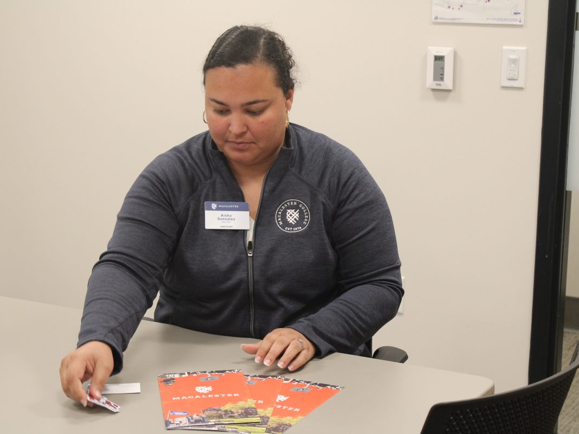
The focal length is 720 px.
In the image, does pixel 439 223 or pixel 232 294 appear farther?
pixel 439 223

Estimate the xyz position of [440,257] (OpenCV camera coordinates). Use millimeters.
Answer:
(578, 157, 2767)

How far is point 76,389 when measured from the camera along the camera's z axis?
129 centimetres

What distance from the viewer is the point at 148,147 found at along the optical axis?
3280 millimetres

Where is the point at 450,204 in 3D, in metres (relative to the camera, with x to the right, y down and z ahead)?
(0.61, -0.05, 2.72)

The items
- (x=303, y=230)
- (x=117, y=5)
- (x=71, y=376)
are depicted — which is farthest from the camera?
(x=117, y=5)

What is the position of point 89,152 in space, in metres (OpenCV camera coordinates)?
(-0.96, -0.31, 3.44)

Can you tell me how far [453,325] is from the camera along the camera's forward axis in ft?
9.14

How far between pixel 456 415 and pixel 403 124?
6.50ft

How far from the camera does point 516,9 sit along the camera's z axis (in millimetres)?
2492

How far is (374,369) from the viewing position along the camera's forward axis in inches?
58.4

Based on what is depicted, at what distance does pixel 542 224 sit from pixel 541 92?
1.53 ft

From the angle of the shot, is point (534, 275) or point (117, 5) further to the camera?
point (117, 5)

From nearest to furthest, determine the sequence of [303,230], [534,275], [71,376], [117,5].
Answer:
[71,376], [303,230], [534,275], [117,5]

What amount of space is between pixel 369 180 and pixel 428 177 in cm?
102

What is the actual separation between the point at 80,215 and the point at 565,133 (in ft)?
7.37

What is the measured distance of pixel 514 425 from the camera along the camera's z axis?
931 mm

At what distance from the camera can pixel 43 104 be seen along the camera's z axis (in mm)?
3523

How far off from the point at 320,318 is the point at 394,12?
1507mm

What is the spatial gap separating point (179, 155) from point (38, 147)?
6.79ft

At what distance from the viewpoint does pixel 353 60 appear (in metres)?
2.79

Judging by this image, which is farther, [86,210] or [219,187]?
[86,210]

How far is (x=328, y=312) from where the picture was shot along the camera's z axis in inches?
63.6
